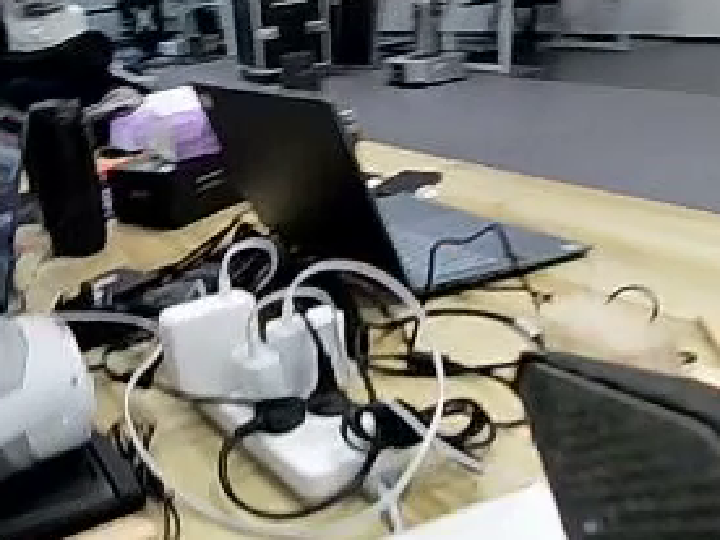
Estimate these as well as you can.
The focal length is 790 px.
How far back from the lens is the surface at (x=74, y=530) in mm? 483 mm
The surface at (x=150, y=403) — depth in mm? 651 mm
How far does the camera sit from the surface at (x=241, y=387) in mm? 582 mm
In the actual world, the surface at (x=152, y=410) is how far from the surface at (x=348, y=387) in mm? 167 mm
